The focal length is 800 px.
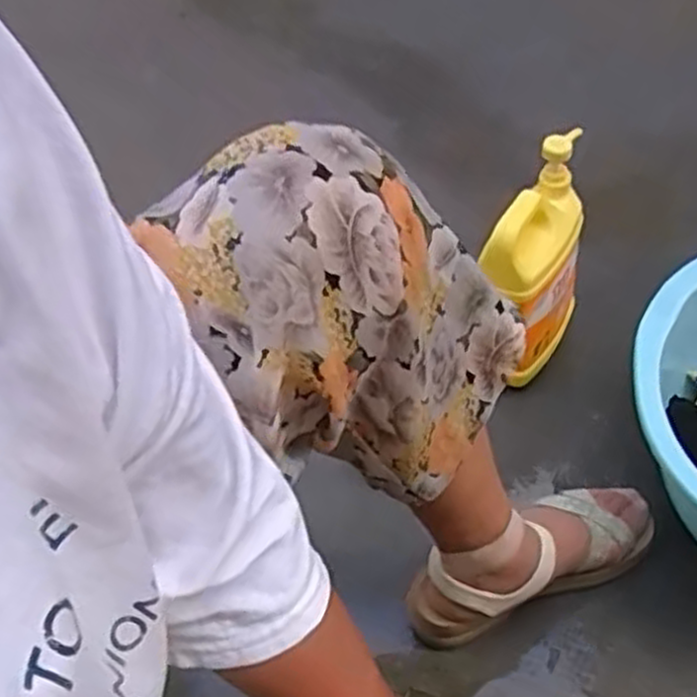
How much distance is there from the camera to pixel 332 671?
407 mm

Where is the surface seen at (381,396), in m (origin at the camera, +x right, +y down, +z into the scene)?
(0.022, 0.031, 0.490)

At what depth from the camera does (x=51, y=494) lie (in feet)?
0.883

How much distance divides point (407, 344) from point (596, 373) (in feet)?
1.715

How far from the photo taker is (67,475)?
26.7cm

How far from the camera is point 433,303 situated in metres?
0.466

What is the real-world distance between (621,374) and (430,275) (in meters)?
0.515

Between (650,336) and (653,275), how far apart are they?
29.7 centimetres

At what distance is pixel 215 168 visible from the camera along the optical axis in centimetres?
44.2

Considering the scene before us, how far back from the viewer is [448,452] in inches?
21.38

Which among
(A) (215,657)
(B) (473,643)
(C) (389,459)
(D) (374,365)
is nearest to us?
(A) (215,657)

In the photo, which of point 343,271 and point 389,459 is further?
point 389,459

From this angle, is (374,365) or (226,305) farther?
(374,365)

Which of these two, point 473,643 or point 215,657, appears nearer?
point 215,657

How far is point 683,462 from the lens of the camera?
63.1 cm

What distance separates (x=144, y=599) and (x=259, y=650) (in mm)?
92

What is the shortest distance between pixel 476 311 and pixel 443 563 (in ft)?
0.857

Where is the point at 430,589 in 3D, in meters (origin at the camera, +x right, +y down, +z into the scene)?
(0.075, 0.221, 0.705)

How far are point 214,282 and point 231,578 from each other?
14.4cm

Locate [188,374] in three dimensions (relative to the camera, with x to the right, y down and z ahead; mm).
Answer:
(-58, 12, 319)

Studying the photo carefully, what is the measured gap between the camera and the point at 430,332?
473 mm

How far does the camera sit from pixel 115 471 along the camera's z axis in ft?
0.901

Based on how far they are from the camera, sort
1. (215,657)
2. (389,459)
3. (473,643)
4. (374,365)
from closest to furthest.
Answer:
(215,657)
(374,365)
(389,459)
(473,643)
